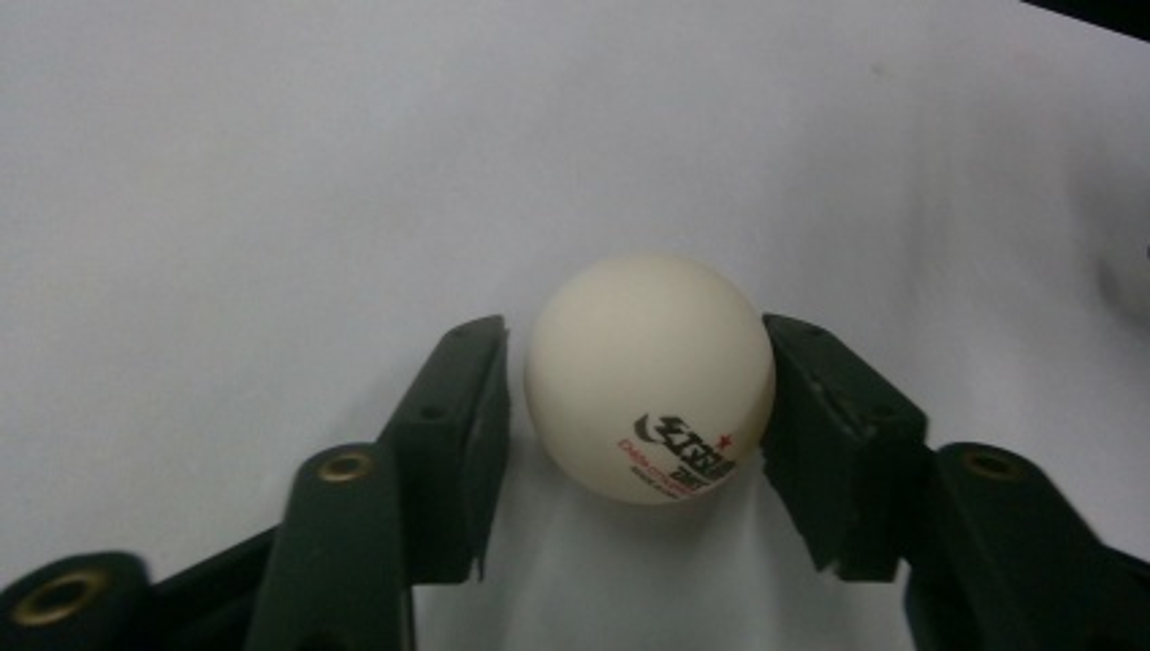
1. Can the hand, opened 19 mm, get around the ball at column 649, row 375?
no
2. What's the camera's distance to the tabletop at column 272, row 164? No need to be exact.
The tabletop at column 272, row 164 sits about 140 mm away.
